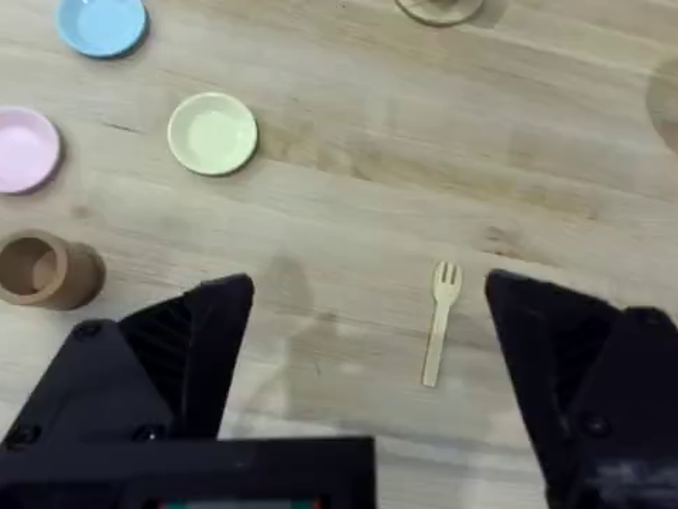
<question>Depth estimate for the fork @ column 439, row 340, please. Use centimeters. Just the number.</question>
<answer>46.1</answer>
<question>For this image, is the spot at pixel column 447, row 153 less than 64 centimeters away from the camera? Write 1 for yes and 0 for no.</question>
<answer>1</answer>
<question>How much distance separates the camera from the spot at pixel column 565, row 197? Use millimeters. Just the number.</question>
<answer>499</answer>
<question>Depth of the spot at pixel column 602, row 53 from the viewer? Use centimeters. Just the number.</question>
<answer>53.2</answer>
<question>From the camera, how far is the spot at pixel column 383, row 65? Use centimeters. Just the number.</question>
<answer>51.1</answer>
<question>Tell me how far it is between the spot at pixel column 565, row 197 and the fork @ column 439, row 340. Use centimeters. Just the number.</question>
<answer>19.2</answer>
